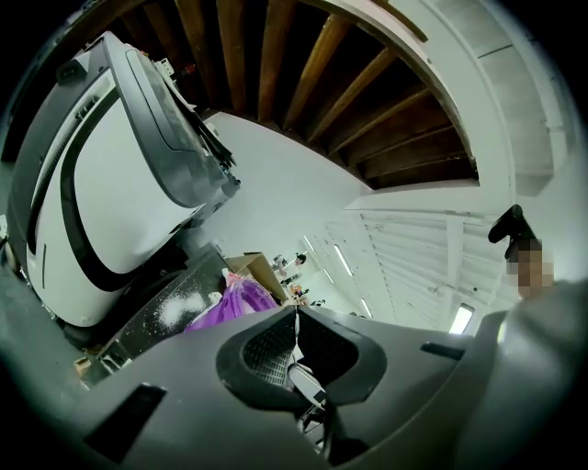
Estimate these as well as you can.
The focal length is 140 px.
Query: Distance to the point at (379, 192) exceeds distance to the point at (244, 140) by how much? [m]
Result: 0.32
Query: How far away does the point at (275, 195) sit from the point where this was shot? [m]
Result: 1.44
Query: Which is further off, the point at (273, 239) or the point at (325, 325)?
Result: point at (273, 239)
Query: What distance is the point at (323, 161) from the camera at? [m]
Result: 1.46
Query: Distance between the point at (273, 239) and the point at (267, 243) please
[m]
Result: 0.08
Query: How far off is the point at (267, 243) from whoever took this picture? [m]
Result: 1.57
